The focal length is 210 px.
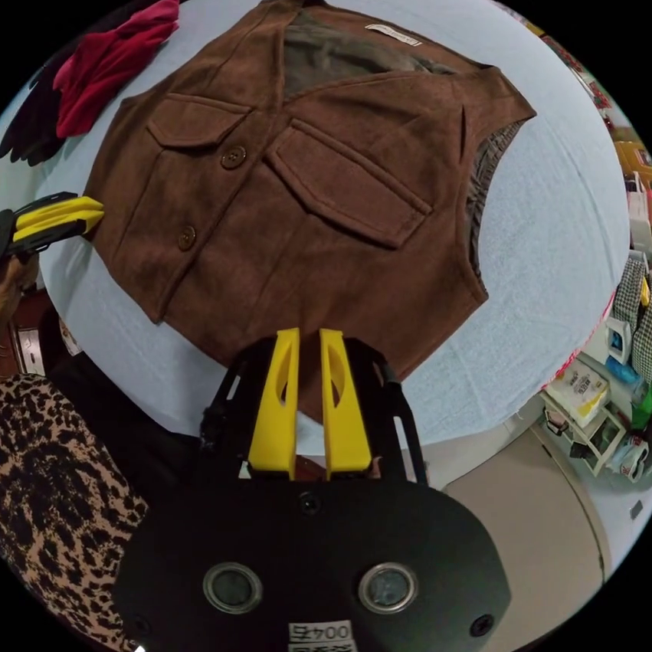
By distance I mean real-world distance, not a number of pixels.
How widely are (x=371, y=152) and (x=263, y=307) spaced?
14.4 centimetres

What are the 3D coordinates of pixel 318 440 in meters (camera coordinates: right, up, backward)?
(-0.008, -0.127, -0.218)

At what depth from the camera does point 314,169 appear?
0.131 m

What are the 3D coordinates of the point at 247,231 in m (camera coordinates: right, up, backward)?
(-0.058, 0.072, -0.147)

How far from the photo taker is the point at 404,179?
5.13 inches

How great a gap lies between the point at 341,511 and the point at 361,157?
18.8cm

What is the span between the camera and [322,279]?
155 millimetres

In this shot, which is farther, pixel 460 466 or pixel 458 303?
pixel 460 466

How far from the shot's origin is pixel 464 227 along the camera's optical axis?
13.4cm

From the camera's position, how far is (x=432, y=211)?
0.440 feet

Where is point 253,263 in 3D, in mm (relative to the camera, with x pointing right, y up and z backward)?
(-54, 48, -154)

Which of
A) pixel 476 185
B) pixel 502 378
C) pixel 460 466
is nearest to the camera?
pixel 476 185

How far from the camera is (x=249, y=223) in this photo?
5.69 inches

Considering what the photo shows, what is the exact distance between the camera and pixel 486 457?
1338mm

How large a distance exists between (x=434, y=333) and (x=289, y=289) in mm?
118

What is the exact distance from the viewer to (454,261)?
14.0 centimetres

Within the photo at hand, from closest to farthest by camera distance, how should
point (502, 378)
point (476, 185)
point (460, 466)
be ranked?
1. point (476, 185)
2. point (502, 378)
3. point (460, 466)

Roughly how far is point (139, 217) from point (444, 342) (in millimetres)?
304

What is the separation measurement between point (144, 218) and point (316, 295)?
0.178 meters

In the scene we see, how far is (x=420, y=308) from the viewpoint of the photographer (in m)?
0.155

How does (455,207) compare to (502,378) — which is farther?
(502,378)

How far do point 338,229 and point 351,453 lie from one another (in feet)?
0.446

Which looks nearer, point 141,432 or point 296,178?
point 296,178
